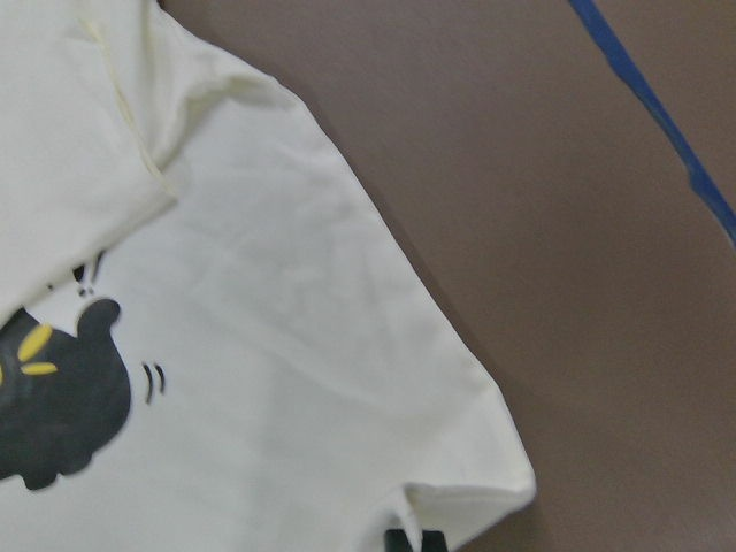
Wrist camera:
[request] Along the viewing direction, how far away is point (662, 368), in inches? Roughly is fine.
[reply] 10 inches.
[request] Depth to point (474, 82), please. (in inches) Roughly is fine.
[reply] That's 11 inches.
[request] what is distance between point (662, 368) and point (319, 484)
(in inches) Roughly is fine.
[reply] About 7 inches, straight-line.
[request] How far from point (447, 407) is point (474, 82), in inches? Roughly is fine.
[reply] Looks like 6 inches.
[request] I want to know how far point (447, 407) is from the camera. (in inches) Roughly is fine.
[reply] 10 inches from the camera.
